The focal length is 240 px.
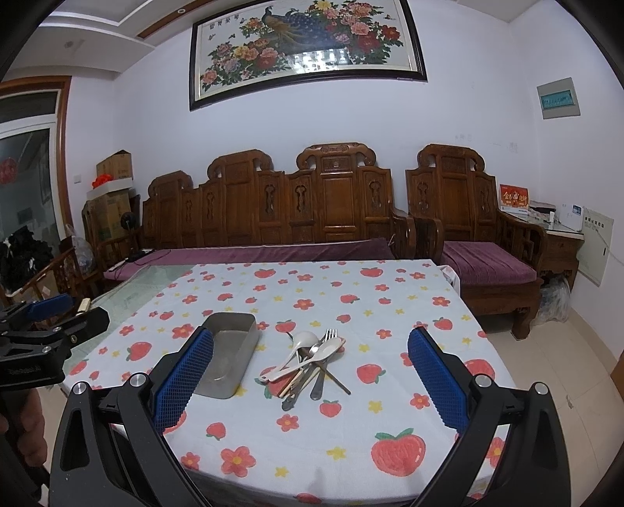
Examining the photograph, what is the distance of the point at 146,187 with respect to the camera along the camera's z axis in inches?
70.77

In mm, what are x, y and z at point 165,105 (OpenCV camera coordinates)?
(-1286, -1400, 1493)

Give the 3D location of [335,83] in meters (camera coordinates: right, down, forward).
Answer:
(0.167, -1.217, 1.293)

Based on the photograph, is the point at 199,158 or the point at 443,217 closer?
the point at 443,217

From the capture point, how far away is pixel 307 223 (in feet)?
5.102

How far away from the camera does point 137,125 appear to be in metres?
1.594

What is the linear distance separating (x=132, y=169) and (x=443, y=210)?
8.932ft

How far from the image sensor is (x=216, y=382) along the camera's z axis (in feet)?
1.123

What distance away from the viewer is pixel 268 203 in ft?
5.226

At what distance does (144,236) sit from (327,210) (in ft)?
5.485

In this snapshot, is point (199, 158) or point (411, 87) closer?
point (411, 87)

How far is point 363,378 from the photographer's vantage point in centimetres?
39.2

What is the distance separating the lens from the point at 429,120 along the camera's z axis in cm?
126.6

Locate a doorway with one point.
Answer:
(27, 176)

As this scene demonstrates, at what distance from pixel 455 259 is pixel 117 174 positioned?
106.12 inches

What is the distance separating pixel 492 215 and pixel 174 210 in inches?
95.68

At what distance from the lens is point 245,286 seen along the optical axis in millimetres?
788

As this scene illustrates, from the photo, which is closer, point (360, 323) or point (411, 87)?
point (360, 323)
